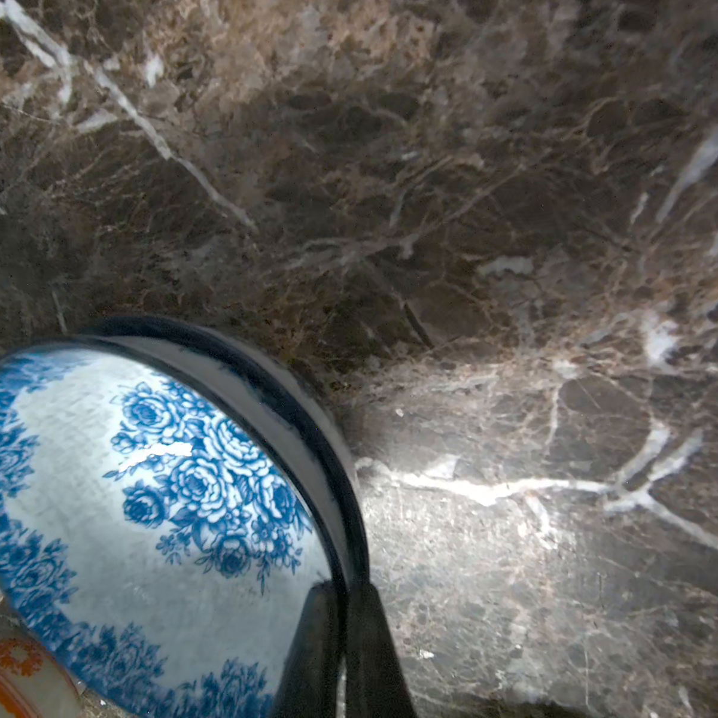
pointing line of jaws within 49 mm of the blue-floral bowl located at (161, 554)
No
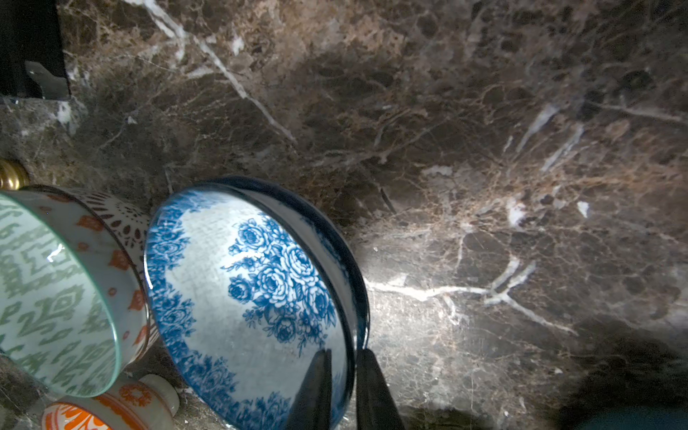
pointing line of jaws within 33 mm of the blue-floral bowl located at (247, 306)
No
